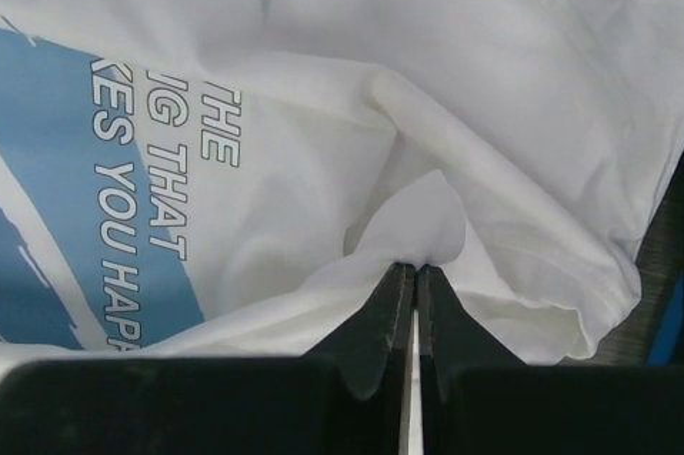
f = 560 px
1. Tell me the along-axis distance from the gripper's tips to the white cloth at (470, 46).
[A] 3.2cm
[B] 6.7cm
[B] 6.7cm
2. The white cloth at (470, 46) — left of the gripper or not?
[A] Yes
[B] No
[B] No
